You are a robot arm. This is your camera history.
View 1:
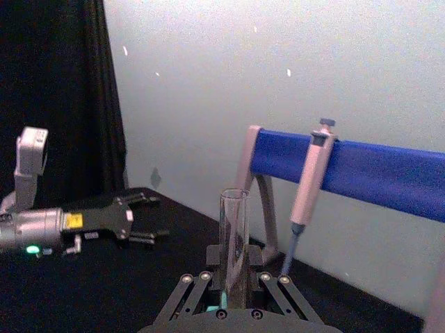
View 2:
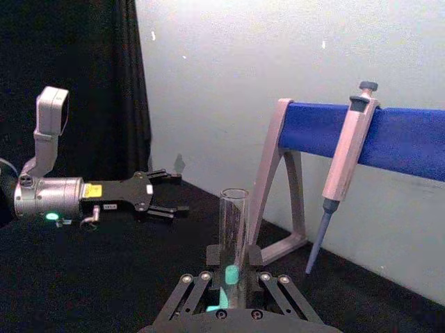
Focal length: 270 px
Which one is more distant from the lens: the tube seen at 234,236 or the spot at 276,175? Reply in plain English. The spot at 276,175 is deeper.
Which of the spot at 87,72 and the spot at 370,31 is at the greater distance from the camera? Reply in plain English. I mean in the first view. The spot at 87,72, by depth.
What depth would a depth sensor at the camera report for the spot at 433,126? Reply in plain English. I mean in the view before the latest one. The camera is 36.5cm from the spot at 433,126.
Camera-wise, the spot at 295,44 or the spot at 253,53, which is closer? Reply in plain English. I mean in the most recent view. The nearer one is the spot at 295,44.
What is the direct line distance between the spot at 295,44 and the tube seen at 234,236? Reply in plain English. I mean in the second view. Just about 46.6cm.
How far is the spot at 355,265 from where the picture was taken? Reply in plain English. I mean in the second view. Around 46.7cm.
